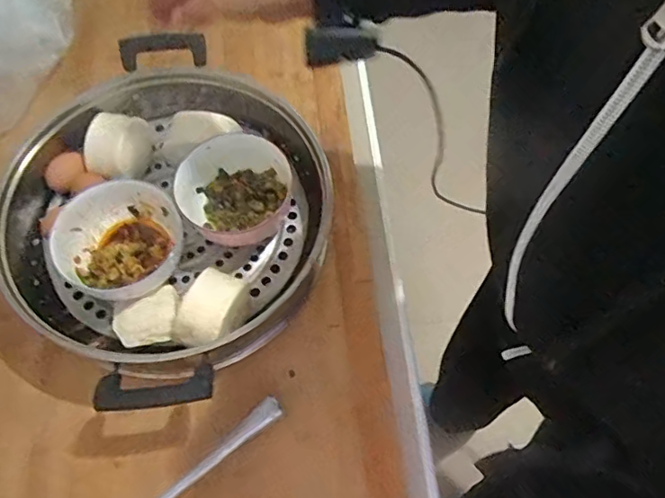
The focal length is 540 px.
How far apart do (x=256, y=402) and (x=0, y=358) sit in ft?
0.975

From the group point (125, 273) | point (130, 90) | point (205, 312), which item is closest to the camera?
point (205, 312)

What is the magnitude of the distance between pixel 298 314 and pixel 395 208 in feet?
0.811

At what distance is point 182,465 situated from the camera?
57.4 cm

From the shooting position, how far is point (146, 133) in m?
0.702

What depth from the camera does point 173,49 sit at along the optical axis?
0.718 metres

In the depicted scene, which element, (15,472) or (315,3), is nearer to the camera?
(315,3)

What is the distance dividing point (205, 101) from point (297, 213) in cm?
23.2

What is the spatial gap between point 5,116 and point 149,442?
1.683 feet

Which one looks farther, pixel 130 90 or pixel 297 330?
pixel 130 90

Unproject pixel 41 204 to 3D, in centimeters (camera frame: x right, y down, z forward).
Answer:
(-37.6, -5.8, 70.9)

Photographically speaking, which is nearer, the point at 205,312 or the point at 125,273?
the point at 205,312

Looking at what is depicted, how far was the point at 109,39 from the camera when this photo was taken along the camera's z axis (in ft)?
2.757

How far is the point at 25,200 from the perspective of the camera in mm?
699

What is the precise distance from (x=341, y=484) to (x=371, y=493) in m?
0.032

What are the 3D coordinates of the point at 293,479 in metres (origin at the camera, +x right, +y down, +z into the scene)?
(-0.041, 0.243, 0.573)

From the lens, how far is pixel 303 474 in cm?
57.4

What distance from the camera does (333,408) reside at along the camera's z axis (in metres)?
0.606

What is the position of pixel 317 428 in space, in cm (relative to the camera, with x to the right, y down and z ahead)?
(-1.7, 19.6, 59.5)

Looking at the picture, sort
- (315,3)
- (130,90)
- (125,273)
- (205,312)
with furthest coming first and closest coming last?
(130,90) > (125,273) > (205,312) > (315,3)

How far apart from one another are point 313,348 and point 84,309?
270 mm

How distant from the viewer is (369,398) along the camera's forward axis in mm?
613

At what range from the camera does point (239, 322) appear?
0.578 meters
